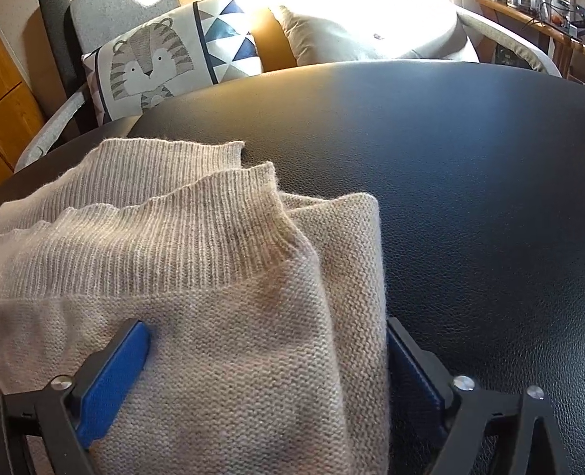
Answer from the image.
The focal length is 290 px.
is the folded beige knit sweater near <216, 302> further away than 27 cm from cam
No
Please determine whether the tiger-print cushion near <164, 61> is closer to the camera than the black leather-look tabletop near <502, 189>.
No
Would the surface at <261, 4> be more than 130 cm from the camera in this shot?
No
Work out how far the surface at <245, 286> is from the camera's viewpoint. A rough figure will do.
Roughly 11 cm.
